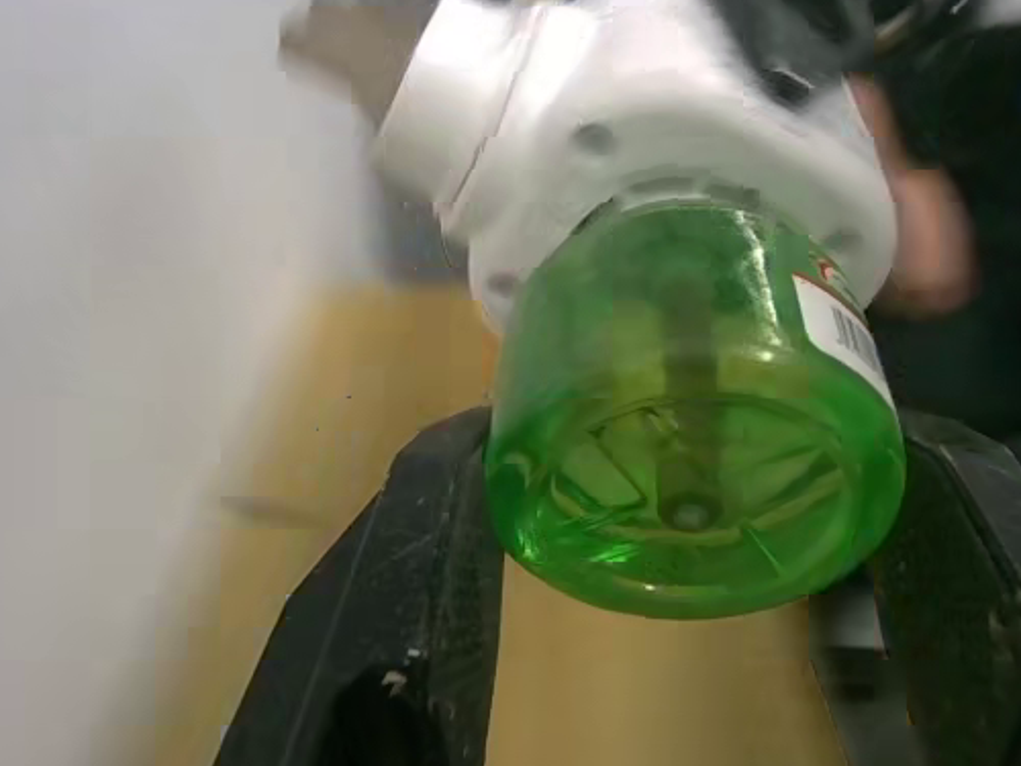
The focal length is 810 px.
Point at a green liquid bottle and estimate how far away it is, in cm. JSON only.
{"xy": [697, 448], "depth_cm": 7.6}
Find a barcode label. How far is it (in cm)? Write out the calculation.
Pixel: (832, 325)
Edge pixels: (796, 290), (885, 379)
Span in pixels = sqrt((885 - 796)**2 + (379 - 290)**2) = 126 px
True span ~ 1.3 cm
Depth = focal length * true span / span in pixels = 810 * 1.3 / 126 = 8.4 cm
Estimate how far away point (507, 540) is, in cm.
8.3
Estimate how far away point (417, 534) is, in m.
0.069
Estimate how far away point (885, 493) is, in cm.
7.7
